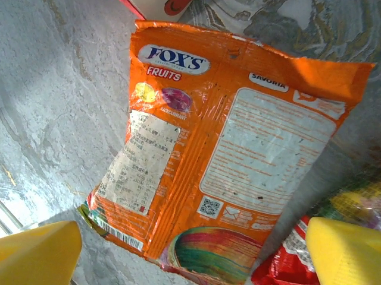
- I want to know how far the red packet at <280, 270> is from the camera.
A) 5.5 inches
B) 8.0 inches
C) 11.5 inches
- A
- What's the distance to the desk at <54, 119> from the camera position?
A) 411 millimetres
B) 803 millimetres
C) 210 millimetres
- C
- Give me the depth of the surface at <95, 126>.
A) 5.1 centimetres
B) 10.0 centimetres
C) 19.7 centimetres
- C
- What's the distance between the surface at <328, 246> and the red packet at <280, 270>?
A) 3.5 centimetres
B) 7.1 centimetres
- B
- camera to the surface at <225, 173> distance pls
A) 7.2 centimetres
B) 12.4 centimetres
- B
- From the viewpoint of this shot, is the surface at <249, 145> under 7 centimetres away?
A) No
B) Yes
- A
